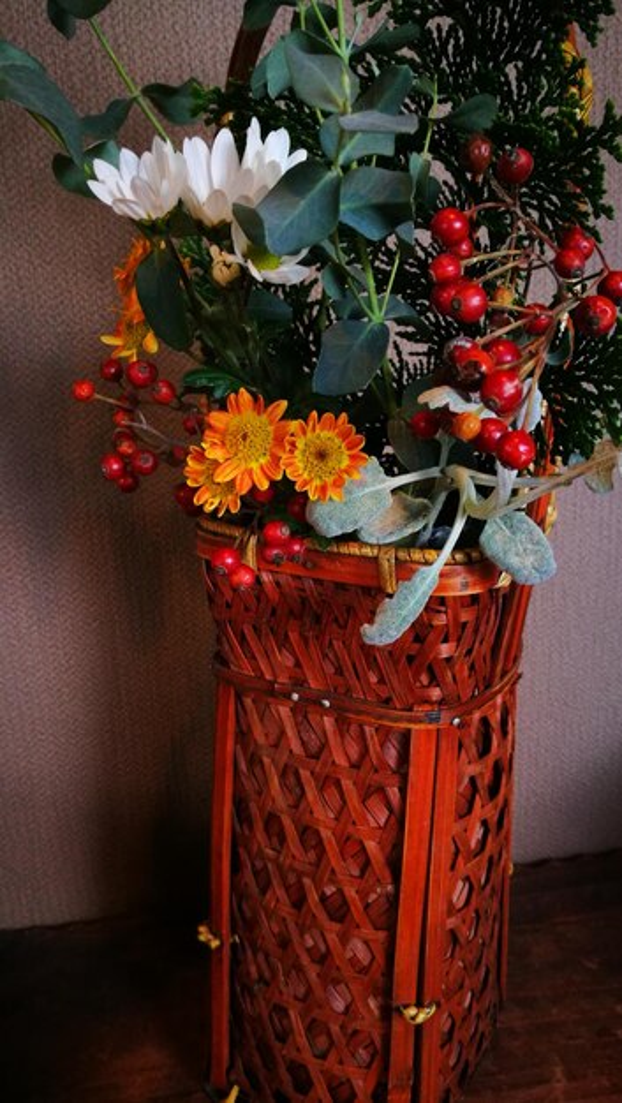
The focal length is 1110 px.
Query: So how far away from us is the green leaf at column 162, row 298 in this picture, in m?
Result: 0.426 m
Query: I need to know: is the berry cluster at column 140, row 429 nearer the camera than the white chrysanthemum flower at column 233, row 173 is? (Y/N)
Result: N
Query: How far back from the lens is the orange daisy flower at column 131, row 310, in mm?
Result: 459 mm
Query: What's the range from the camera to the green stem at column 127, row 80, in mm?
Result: 425 mm
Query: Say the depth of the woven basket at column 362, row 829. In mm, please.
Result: 473 mm
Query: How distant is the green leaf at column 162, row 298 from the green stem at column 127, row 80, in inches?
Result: 3.3 in
